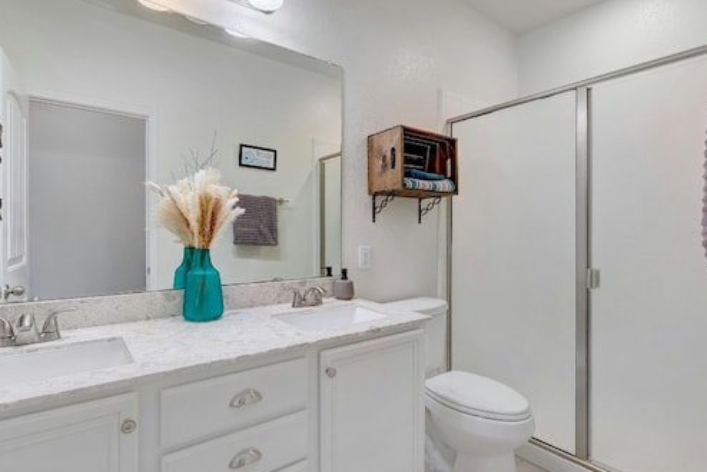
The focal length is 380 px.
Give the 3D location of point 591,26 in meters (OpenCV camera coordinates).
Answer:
(1.49, -1.32, 2.48)

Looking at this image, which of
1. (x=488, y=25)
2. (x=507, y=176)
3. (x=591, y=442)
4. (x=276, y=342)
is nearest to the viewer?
(x=276, y=342)

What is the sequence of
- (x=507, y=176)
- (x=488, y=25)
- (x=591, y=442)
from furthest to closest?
(x=488, y=25)
(x=507, y=176)
(x=591, y=442)

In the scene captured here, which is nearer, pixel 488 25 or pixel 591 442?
pixel 591 442

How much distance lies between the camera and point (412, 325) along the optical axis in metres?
1.41

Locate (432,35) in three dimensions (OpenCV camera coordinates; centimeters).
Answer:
(46, -118, 226)

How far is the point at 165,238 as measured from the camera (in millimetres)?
1380

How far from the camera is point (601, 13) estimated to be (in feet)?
7.97

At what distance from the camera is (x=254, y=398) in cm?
102

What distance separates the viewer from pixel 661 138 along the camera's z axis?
1.65m

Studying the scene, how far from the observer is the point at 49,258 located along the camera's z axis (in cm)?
119

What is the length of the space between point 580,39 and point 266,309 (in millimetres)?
2586

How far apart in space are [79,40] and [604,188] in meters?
2.17

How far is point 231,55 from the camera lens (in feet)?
5.10

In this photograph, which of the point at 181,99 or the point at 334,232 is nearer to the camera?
the point at 181,99

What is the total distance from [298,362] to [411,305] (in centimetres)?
98

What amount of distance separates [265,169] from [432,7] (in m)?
1.47

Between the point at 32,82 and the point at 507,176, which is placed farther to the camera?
the point at 507,176

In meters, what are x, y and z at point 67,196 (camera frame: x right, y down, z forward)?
(-0.95, -0.13, 1.23)

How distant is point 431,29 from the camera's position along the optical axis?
7.39 feet

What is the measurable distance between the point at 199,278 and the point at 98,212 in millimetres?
423

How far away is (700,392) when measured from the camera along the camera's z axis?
5.14ft

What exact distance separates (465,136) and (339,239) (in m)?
1.04
